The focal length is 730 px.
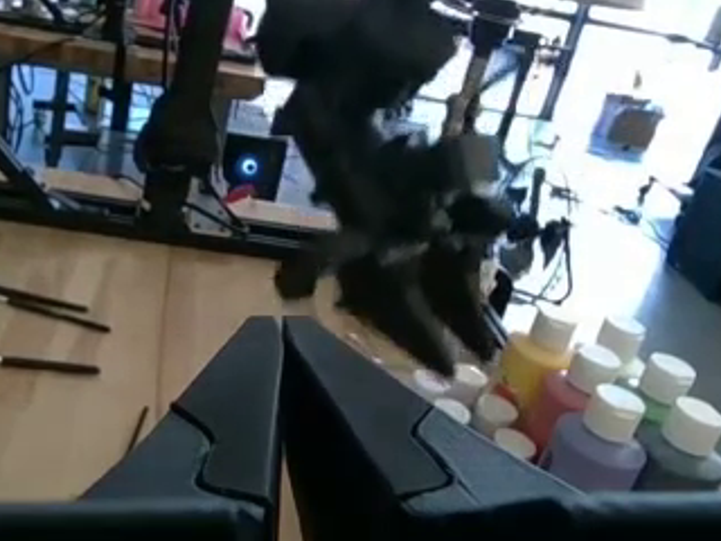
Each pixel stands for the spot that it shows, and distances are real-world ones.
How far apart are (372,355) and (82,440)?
31.7 cm

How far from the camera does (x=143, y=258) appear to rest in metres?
0.80

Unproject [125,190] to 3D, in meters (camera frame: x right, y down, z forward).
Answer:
(-0.301, -0.102, 0.899)

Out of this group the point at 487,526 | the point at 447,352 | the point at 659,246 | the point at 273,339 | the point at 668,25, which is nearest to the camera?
the point at 487,526

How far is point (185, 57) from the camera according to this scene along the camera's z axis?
731 mm

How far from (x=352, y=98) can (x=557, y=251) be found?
2781 millimetres

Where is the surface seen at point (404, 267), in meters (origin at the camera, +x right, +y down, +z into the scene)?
(0.023, -0.002, 0.426)

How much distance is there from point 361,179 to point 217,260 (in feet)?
1.43

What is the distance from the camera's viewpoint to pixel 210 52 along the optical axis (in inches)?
28.88

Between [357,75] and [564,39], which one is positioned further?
[564,39]

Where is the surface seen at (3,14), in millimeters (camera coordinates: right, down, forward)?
(-871, -629, 1644)

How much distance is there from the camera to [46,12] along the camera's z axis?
1690mm

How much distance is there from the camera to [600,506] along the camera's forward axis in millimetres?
39

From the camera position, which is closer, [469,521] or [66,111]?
[469,521]

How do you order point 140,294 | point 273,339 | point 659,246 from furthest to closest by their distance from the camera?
point 659,246
point 140,294
point 273,339

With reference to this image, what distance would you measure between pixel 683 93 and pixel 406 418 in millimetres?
5087

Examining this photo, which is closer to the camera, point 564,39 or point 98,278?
point 98,278

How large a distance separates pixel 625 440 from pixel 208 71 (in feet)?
1.71

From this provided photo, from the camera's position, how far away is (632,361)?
1.699 ft

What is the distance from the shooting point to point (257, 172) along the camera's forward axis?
2.55m

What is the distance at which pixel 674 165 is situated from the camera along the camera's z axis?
4.79m

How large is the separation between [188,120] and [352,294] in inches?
16.50

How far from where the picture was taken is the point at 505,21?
724 millimetres
